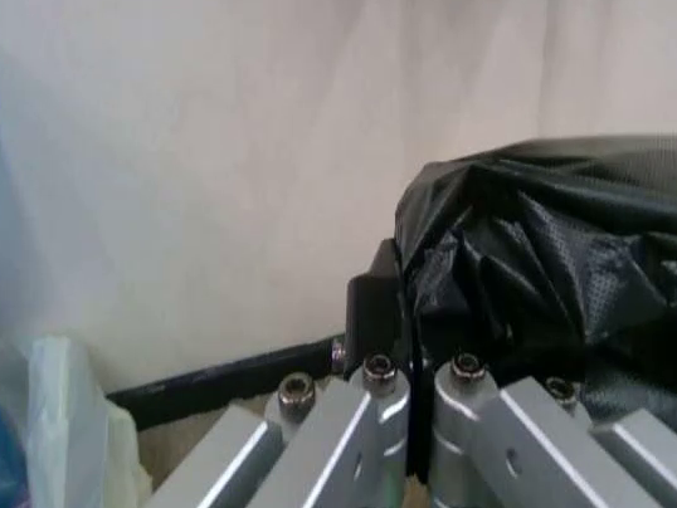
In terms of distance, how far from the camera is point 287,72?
367 mm

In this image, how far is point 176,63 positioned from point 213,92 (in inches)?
1.28

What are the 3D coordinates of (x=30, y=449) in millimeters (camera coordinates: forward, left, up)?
(361, 264, -126)

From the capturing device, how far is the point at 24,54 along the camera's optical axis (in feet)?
1.075

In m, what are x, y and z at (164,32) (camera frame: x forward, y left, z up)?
(0.337, 0.139, 0.134)

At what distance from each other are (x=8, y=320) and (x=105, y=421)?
0.140 m

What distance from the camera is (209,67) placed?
0.354 meters

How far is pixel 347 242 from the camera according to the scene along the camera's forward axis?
46.1 cm

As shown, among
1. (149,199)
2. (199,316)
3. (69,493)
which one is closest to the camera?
(69,493)

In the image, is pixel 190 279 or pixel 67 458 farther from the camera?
pixel 190 279

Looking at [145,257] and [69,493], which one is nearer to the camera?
[69,493]

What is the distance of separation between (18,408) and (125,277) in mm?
125

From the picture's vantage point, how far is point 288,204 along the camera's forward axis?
42.7 cm

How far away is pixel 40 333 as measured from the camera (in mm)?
443

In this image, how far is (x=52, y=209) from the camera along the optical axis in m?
0.387

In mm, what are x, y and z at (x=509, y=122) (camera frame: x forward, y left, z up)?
(430, -184, 106)

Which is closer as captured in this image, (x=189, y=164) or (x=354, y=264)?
(x=189, y=164)

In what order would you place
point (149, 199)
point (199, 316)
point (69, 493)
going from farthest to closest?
point (199, 316) > point (149, 199) > point (69, 493)

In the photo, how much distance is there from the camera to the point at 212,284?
455 millimetres

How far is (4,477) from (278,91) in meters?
0.331

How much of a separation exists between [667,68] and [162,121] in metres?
0.527

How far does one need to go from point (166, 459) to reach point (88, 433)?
0.444 feet

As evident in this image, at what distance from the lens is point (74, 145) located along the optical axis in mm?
364
